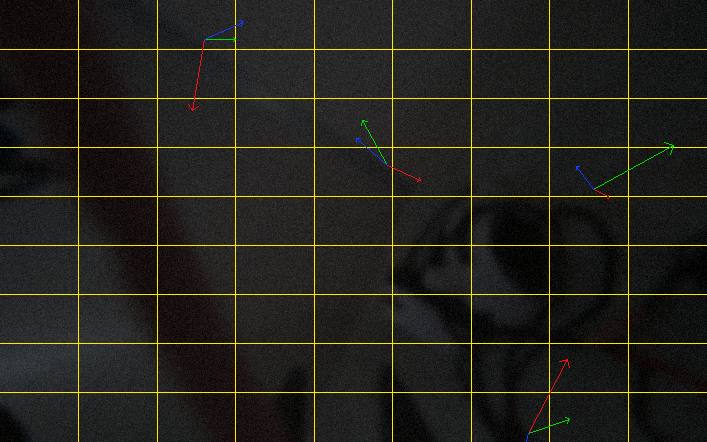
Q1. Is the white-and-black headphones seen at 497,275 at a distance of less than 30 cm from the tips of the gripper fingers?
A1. Yes.

